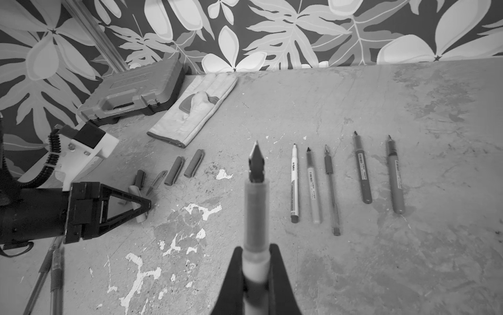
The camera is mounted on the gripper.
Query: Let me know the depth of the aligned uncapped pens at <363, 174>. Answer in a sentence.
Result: The aligned uncapped pens at <363, 174> has a depth from the camera of 251 mm.
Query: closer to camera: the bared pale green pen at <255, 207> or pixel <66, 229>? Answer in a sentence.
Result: Looking at the bared pale green pen at <255, 207> and pixel <66, 229>, the camera sits closer to the bared pale green pen at <255, 207>.
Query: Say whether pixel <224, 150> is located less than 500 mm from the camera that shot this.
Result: yes
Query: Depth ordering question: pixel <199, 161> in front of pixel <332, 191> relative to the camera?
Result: no
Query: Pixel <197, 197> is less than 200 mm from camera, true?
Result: no
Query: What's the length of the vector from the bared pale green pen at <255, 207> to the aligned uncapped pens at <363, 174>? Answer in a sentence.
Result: A straight line from the bared pale green pen at <255, 207> to the aligned uncapped pens at <363, 174> would be 241 mm long.
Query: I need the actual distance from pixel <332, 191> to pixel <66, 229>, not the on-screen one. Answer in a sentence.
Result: The 3D distance between pixel <332, 191> and pixel <66, 229> comes to 329 mm.
